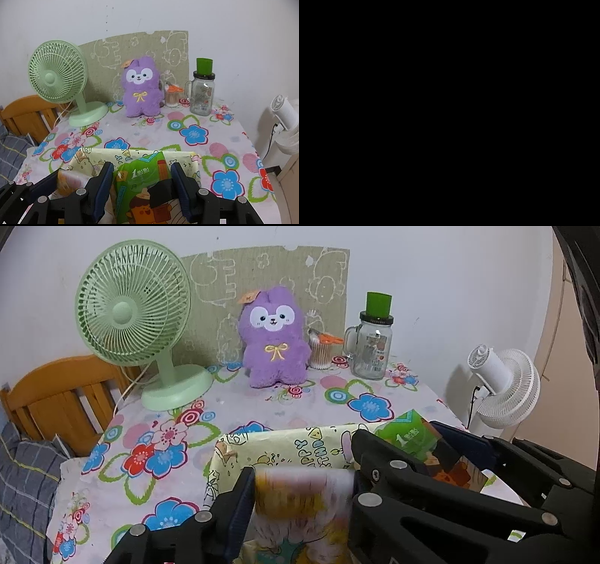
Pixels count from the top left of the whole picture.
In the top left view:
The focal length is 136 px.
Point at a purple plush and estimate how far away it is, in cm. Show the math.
Pixel: (140, 88)
Opposite edges: (122, 88), (160, 85)
Size in pixels = sqrt((160 - 122)^2 + (88 - 85)^2) = 38 px
Physical size ≈ 12.9 cm
Distance from the camera = focal length * physical size / size in pixels = 136 * 12.9 / 38 = 46.2 cm
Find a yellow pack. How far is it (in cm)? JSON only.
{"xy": [70, 180], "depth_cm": 11.1}
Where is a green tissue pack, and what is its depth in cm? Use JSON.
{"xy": [145, 198], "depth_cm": 8.9}
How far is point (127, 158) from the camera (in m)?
0.206
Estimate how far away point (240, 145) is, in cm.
29.5
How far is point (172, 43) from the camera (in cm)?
41.6
